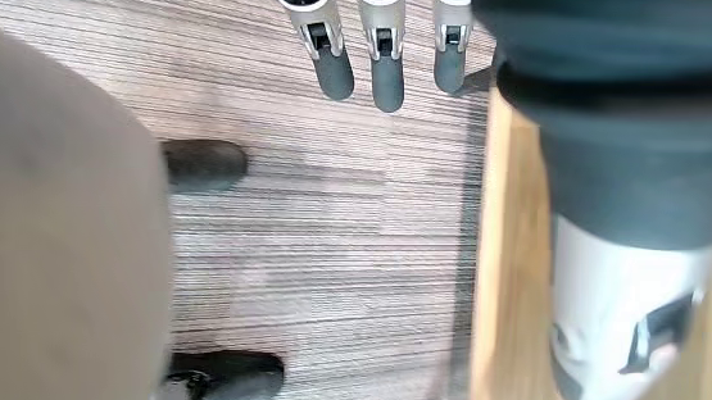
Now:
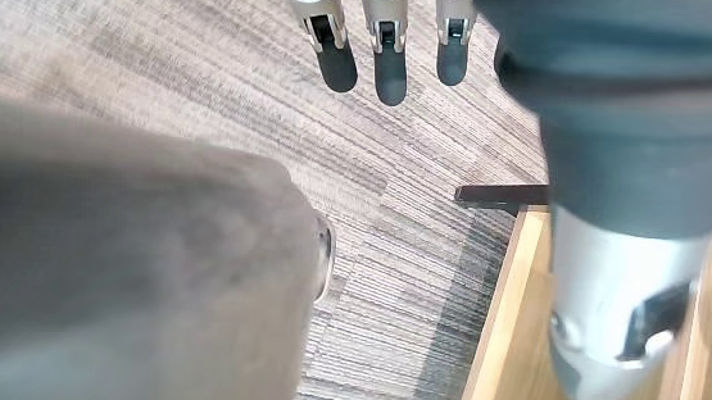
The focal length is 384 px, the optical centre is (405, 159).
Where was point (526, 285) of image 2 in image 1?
[501, 138]
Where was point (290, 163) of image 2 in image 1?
[316, 106]
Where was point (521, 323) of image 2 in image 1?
[502, 165]
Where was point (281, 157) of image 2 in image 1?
[309, 104]
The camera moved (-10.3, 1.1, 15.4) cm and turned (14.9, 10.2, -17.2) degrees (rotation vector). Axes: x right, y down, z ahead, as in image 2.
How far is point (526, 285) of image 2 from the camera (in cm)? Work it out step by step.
Same point in image 1: (501, 138)
Lens distortion: small
With the camera's turn undone = (501, 138) rotated by (-14.9, -10.2, 17.2) degrees = (420, 256)
Parallax in x = 420 - 526 = -106 px
Pixels from centre = 420 - 405 = 15 px
Depth = (focal length * move right - pixels from centre * move ahead) / parallax = (384 * (-10.3) - 15 * 15.4) / (-106) = (-3955.2 - 231) / (-106) = -4186.2 / (-106) = 39.5 cm
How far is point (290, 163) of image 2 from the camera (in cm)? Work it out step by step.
Same point in image 1: (316, 106)
Lens distortion: small
With the camera's turn undone = (316, 106) rotated by (-14.9, -10.2, 17.2) degrees = (248, 169)
Parallax in x = 248 - 290 = -42 px
Pixels from centre = 248 - 405 = -157 px
Depth = (focal length * move right - pixels from centre * move ahead) / parallax = (384 * (-10.3) - (-157) * 15.4) / (-42) = (-3955.2 - (-2417.8)) / (-42) = -1537.4 / (-42) = 36.6 cm
